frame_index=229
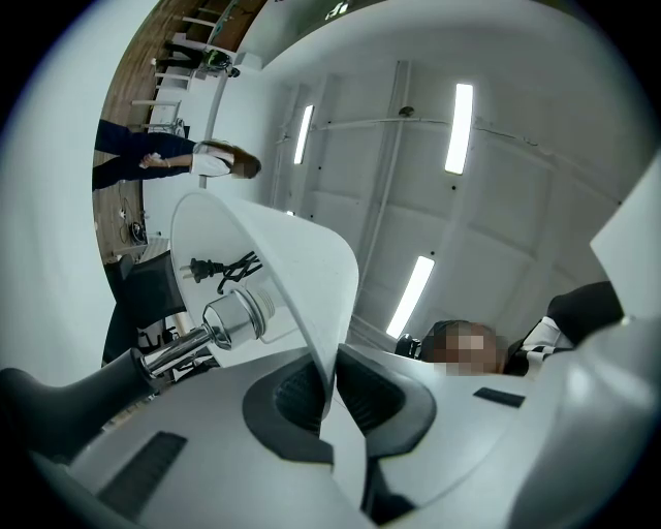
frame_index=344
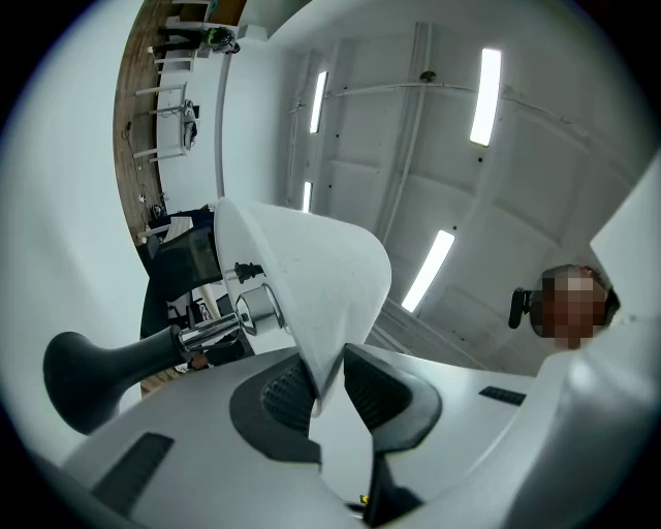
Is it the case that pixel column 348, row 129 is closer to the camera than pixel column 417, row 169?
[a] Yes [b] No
[b]

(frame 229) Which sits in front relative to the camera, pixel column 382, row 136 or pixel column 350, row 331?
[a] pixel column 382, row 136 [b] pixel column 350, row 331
[a]

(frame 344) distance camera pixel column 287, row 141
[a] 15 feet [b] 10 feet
[b]

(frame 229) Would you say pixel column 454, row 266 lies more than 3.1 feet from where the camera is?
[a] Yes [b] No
[a]

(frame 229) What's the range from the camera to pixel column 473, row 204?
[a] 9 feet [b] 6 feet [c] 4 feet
[b]

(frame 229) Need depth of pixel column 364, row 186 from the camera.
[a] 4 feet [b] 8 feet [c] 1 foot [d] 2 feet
[b]

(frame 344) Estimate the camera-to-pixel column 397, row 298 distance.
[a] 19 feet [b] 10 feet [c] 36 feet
[b]

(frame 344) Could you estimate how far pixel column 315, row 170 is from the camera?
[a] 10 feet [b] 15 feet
[a]

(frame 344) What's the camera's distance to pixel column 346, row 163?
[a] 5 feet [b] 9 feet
[b]

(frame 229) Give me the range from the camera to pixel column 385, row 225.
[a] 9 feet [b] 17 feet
[a]

